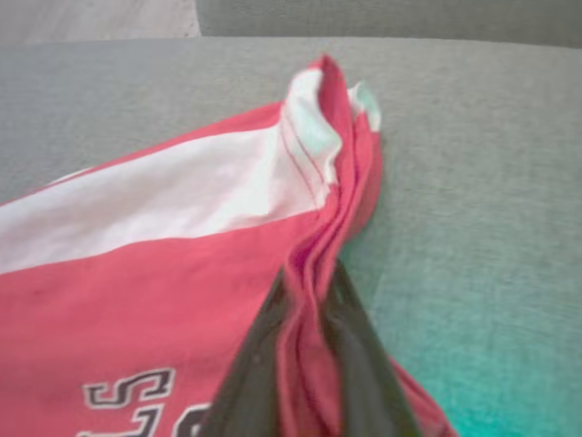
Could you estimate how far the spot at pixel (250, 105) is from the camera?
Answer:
14.5 centimetres
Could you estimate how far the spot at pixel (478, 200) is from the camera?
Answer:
9.4 centimetres
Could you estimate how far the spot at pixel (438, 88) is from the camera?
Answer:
12.1 centimetres
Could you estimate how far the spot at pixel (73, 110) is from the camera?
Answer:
17.5 centimetres
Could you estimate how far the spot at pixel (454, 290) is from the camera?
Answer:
8.5 centimetres
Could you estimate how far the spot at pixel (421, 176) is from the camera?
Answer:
10.3 centimetres
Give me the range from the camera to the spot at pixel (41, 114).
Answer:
18.1 centimetres
